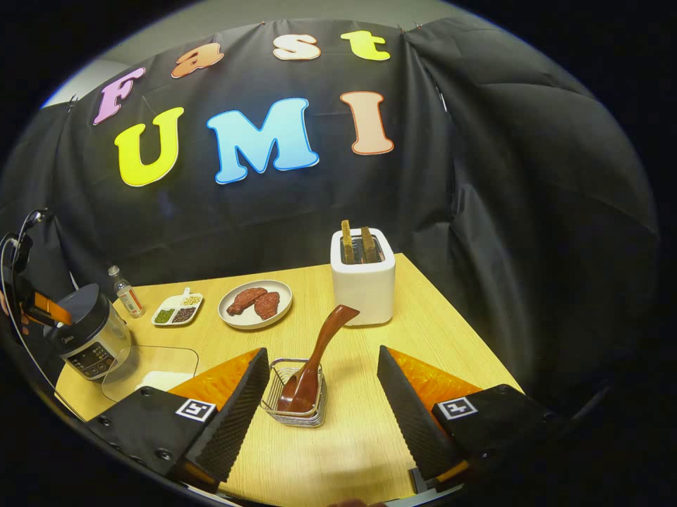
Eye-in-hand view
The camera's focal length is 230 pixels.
Operator: How far is the wooden spoon at (314, 358) from me, looking through this camera, in millimetres? Digits only.
Robot: 266
Operator: I'd like the distance from the camera to the chopstick holder at (309, 420). Report lengths in millimetres. Digits only.
Robot: 217
Operator: Identify the one closer to the camera: the toaster at (363, 276) or the point at (309, 215).
Robot: toaster at (363, 276)
Operator: Distance from camera: which is greater, the point at (316, 313) or the point at (334, 352)?
Robot: point at (316, 313)
Operator: How far is the point at (309, 215) located from the chopstick holder at (309, 420), in millimetres? Digits only.
Robot: 714
Operator: Tell me the distance between the camera and the point at (338, 390). Report lengths in millimetres. Digits only.
Robot: 312
